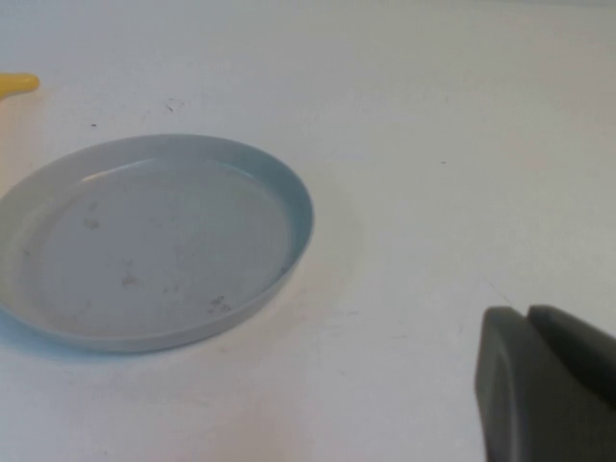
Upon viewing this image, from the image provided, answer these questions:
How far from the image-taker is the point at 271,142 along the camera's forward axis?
448 mm

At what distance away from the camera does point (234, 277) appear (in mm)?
330

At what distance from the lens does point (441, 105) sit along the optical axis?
51.3 centimetres

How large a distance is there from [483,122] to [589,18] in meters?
0.343

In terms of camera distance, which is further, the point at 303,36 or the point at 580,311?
the point at 303,36

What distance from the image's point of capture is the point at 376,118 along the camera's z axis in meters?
0.488

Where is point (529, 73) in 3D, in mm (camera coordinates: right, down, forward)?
(227, -162, 576)

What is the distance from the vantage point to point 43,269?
0.328m

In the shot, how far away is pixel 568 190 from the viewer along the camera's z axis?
425 mm

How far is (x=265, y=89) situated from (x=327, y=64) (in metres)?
0.084

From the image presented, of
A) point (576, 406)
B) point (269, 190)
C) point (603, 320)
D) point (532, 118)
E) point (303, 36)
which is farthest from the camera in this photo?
point (303, 36)

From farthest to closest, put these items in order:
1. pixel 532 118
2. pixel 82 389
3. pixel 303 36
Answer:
pixel 303 36
pixel 532 118
pixel 82 389

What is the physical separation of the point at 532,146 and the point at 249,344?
300 mm

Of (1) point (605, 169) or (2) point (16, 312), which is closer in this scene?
(2) point (16, 312)

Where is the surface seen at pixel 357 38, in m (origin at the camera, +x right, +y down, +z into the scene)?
(0.061, -0.211, 0.616)

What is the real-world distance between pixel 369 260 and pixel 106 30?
40.3cm

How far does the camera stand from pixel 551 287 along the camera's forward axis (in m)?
0.346

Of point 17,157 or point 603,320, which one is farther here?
point 17,157

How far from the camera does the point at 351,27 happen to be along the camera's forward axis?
0.638 meters

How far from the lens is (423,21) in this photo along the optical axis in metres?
0.667

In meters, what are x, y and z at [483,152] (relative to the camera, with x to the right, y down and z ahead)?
(0.144, -0.067, 0.456)

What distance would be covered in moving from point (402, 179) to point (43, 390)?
0.888ft

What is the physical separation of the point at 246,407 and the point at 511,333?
19.2 centimetres
